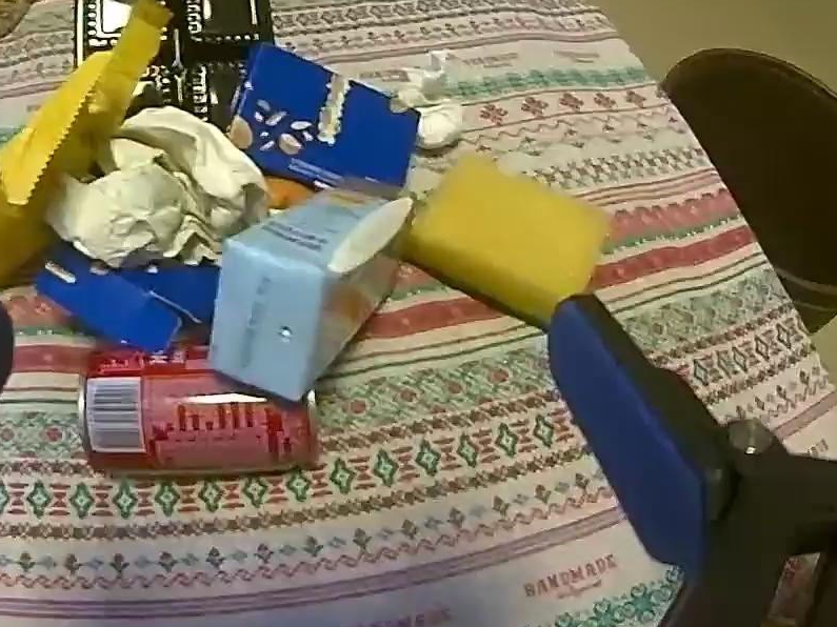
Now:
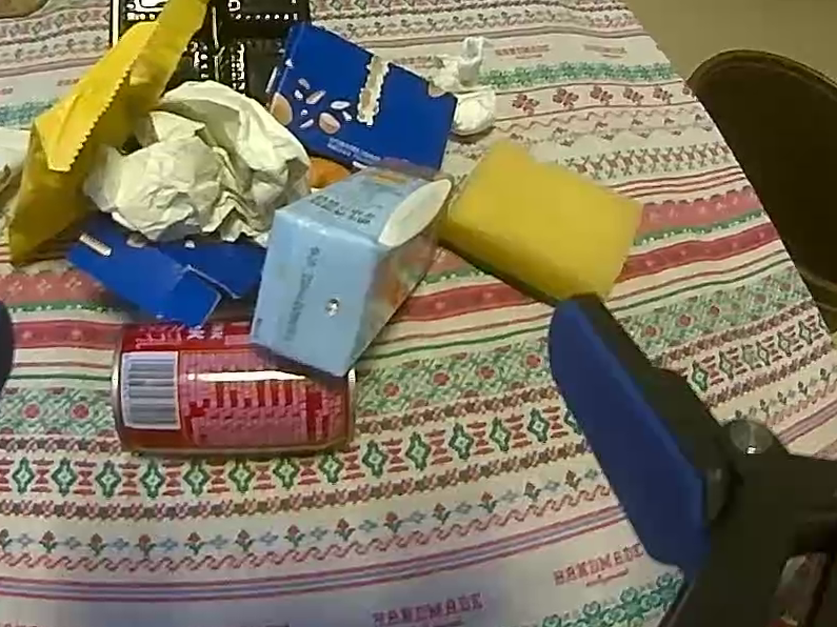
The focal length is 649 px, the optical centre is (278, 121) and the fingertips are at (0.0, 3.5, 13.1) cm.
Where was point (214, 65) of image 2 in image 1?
[177, 88]
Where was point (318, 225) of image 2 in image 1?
[268, 253]
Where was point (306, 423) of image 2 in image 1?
[269, 444]
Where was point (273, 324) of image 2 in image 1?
[228, 350]
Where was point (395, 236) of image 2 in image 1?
[348, 260]
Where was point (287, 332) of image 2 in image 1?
[243, 359]
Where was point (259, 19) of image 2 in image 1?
[220, 41]
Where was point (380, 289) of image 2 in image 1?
[339, 311]
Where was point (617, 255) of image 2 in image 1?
[585, 266]
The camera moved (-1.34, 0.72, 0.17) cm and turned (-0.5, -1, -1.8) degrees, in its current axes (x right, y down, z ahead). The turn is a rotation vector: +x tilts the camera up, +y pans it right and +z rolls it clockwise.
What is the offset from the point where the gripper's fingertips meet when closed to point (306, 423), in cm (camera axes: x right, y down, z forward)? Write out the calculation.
Match in image 1: (269, 444)
Lens distortion: too large to triangulate
Depth: about 20.9 cm
Right of the camera: about 1.0 cm
Down from the camera: about 10.5 cm
From the fingertips = (right, down, depth) - fingertips = (1.0, 10.5, 20.9) - (0.0, 3.5, 13.1) = (1.0, 7.0, 7.8) cm
Between the fingers? no
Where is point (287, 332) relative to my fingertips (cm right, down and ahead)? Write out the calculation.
Match in image 1: (243, 359)
Lens distortion: too large to triangulate
Depth: about 19.7 cm
Right of the camera: about 0.3 cm
Down from the camera: about 6.7 cm
From the fingertips = (right, down, depth) - fingertips = (0.3, 6.7, 19.7) - (0.0, 3.5, 13.1) = (0.3, 3.2, 6.6) cm
Between the fingers? no
